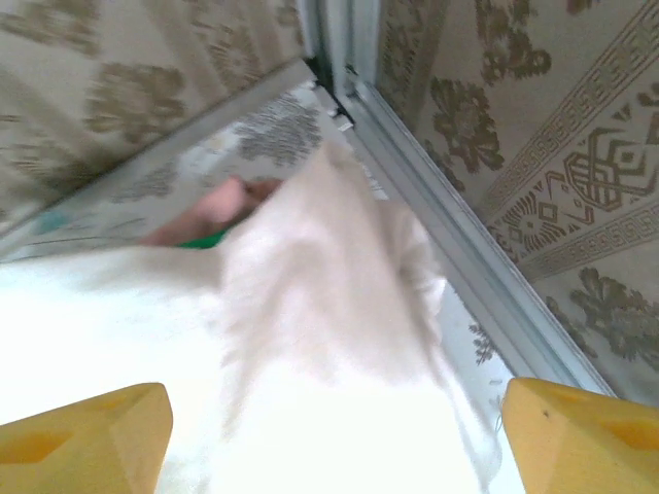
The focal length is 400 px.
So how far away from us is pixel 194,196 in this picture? approx. 10.4 inches
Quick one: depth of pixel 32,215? approx. 11.1 inches
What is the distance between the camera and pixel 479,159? approx. 9.7 inches
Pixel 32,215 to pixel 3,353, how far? approx. 5.8 inches
